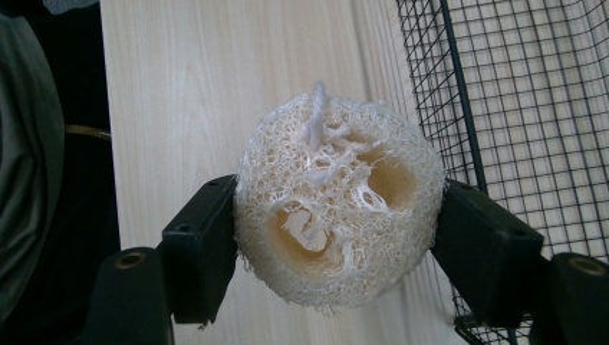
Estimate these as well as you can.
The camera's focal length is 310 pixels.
[request] Depth estimate for the spot at (377, 75), please. [centimetres]
[reply] Roughly 25.0 centimeters
[request] Check: the spot at (98, 127) nearer than 50 centimeters to camera? True or false?
[reply] True
[request] Roughly how far is the spot at (377, 75) from the spot at (582, 268) in the actual scene, in centimetres?
[reply] Roughly 21.2 centimeters
